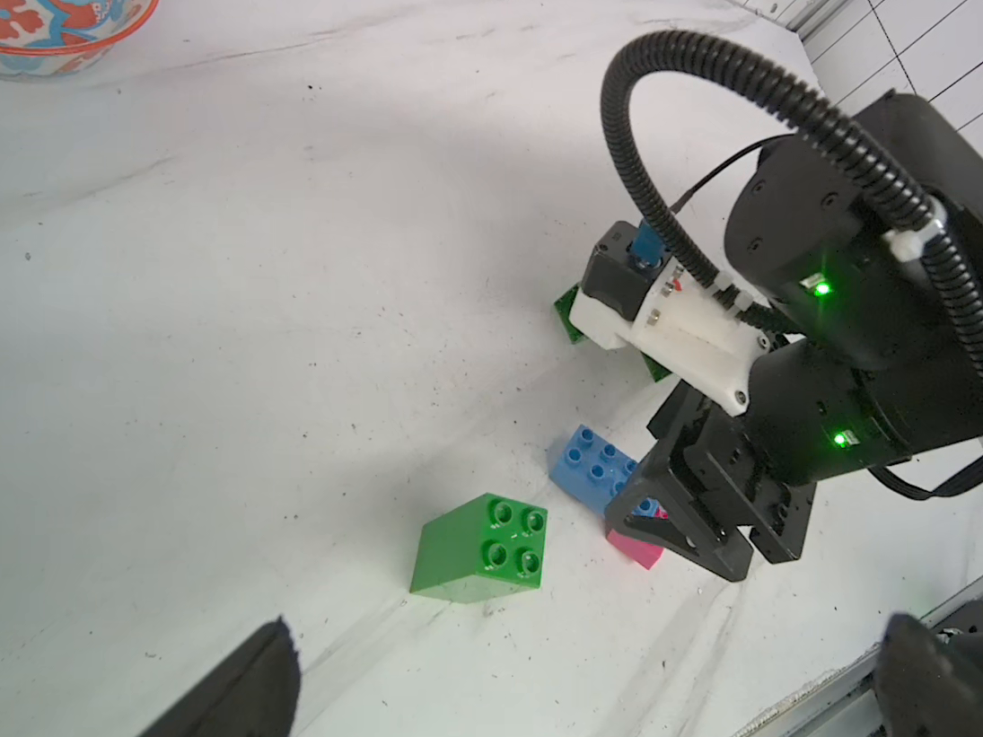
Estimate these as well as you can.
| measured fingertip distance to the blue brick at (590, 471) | 265mm |
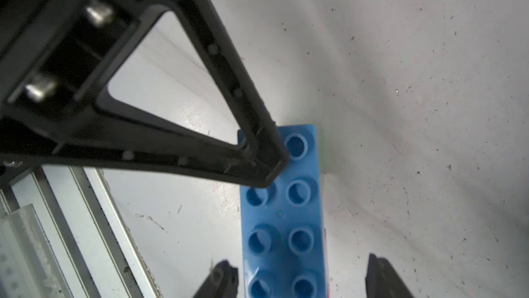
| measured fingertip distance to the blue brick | 26mm |
